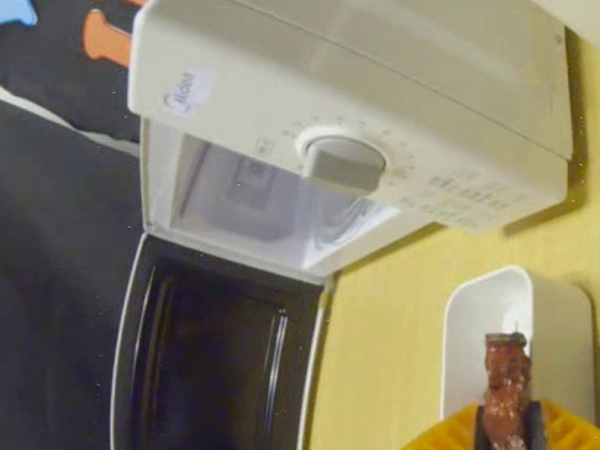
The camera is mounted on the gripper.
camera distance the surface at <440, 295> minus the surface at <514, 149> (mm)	139
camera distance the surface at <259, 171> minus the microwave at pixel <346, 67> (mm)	432
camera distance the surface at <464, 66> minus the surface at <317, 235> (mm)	-343
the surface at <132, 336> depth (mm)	525
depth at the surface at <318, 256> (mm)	530
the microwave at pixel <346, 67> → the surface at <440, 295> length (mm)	227
